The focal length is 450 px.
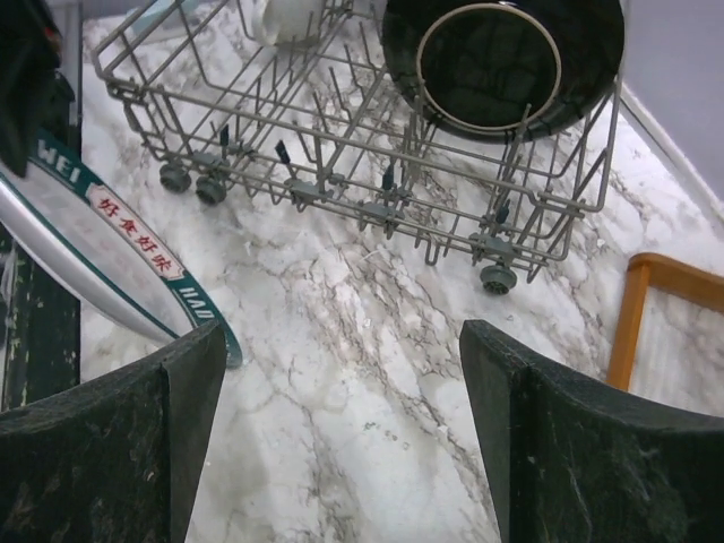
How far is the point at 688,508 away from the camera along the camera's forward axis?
2.08 inches

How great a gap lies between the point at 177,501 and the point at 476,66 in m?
0.428

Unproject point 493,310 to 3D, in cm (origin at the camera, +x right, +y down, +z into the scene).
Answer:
(13.3, 3.8, 45.6)

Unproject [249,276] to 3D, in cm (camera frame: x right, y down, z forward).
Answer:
(-12.1, 0.3, 46.9)

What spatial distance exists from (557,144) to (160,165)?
0.495 metres

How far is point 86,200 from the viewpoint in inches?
10.96

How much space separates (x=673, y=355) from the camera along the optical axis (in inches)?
17.12

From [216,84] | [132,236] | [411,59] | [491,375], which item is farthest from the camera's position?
[216,84]

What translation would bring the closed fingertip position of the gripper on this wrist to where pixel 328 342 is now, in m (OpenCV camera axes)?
(-0.028, 0.049, 0.287)

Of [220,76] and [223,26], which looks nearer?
[220,76]

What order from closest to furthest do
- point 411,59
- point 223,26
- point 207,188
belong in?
point 411,59
point 207,188
point 223,26

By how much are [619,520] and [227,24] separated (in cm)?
79.4

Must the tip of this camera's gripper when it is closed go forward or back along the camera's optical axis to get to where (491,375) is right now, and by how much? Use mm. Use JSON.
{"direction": "back", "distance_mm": 33}

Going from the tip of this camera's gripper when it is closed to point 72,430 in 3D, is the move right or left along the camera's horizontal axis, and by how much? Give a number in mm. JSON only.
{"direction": "left", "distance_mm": 39}

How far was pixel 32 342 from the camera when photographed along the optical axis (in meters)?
0.430

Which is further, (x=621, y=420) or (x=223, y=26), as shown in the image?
(x=223, y=26)

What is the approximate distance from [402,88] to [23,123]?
34.4cm

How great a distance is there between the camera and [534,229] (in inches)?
19.86

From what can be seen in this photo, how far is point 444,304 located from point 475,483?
0.168 m

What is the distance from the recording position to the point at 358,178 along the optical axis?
1.766 ft

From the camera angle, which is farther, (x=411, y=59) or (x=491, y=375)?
(x=411, y=59)

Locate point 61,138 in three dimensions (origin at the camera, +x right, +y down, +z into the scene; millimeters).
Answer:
(-380, -170, 553)

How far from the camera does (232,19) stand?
0.693 meters

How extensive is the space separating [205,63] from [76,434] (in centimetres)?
68.2

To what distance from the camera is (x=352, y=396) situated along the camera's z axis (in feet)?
1.346

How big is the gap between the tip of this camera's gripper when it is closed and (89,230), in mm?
199

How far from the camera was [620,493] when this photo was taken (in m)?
0.062
